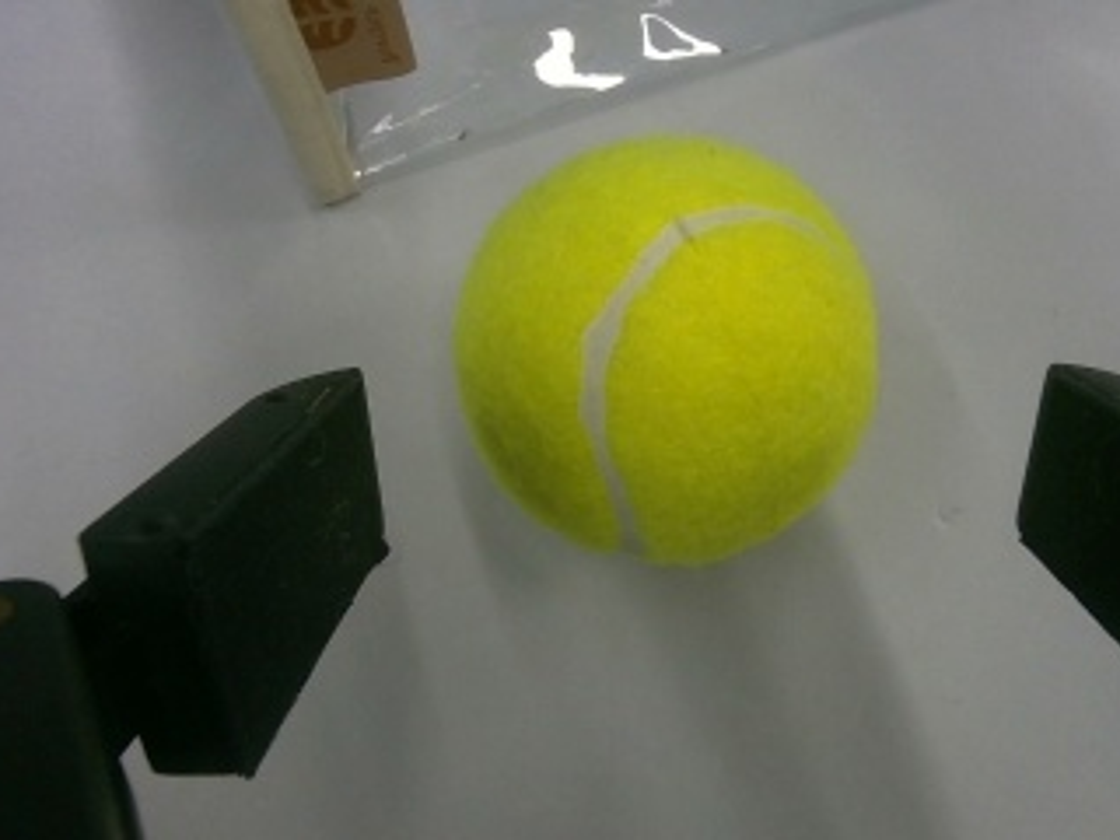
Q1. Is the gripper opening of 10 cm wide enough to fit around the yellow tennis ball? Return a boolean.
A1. true

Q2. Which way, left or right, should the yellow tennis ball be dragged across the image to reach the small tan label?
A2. left

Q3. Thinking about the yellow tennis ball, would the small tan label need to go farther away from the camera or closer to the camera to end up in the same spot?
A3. closer

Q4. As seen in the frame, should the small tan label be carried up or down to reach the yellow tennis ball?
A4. down

